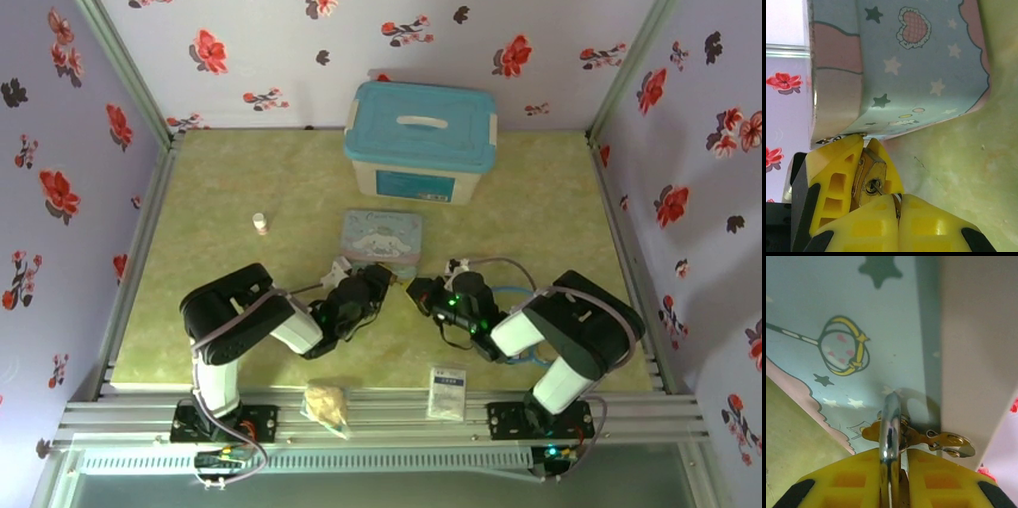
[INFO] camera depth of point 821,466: 11.6 centimetres
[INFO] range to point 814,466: 11.0 centimetres
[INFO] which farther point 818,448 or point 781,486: point 818,448
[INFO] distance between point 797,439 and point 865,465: 4.1 centimetres
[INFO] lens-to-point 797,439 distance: 9.6 centimetres
